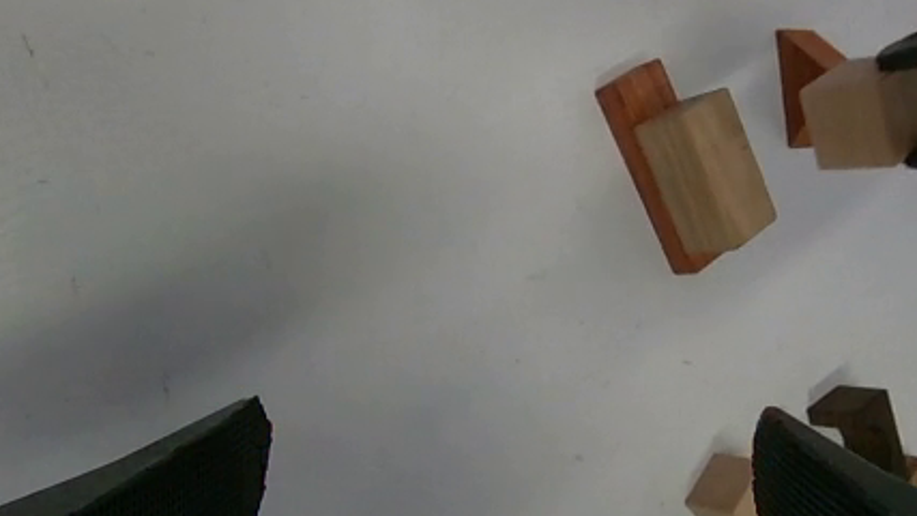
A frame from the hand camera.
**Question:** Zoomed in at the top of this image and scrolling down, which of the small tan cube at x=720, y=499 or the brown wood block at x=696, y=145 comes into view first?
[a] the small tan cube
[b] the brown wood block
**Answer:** b

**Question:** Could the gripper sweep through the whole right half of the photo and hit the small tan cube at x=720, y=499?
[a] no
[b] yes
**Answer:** b

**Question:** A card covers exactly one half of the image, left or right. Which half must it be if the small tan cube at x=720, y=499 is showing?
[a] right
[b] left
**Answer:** b

